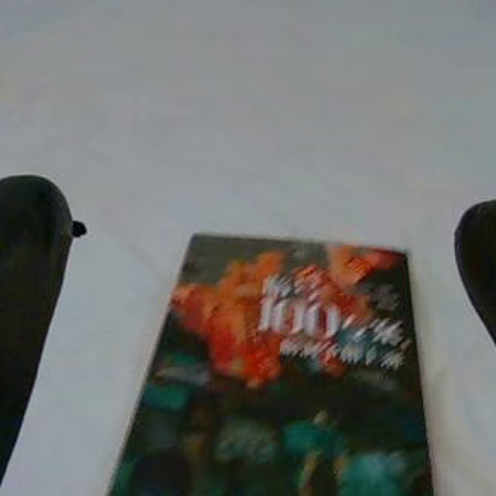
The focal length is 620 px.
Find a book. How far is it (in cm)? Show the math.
Pixel: (277, 423)
Edges: (143, 385), (419, 385)
Size in pixels = 419 - 143 = 276 px
Real size ≈ 13.9 cm
Depth = focal length × real size / size in pixels = 620 × 13.9 / 276 = 31.2 cm
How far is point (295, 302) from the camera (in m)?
0.36
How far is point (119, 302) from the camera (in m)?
0.37
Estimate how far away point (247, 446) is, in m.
0.28
